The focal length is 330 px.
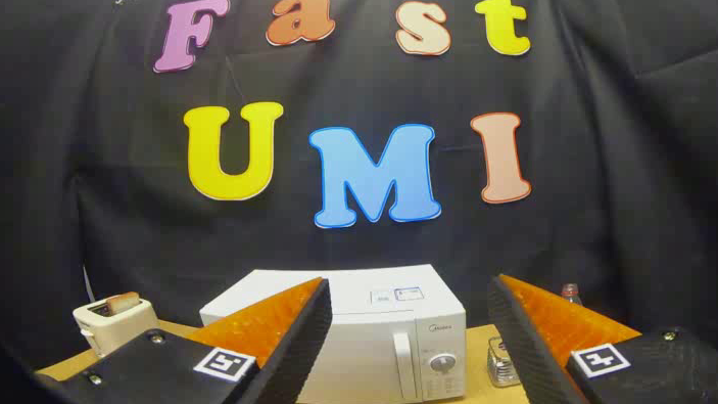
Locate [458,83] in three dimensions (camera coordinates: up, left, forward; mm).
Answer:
(402, -290, 904)

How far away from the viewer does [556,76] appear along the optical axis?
845 millimetres

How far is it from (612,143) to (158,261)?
4.454 feet

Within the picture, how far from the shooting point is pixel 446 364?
429 millimetres

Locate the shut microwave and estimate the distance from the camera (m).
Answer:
(375, 341), 0.432 m

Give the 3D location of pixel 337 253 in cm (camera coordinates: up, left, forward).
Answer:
(-16.2, 6.2, 91.6)

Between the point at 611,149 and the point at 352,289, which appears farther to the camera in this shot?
the point at 611,149

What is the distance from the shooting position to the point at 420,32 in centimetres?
91.3

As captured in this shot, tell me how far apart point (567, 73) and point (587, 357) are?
108.5cm

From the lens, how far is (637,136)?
61.7 centimetres

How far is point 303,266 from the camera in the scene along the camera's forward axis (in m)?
0.913

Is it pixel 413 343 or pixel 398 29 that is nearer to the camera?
pixel 413 343

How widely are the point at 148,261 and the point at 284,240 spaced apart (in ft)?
1.513

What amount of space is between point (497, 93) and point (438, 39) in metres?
0.277

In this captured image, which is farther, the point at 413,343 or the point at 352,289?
the point at 352,289

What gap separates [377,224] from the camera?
91.5 cm

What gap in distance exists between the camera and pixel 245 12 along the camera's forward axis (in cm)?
92.4

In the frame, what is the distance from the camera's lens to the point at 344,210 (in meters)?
0.911
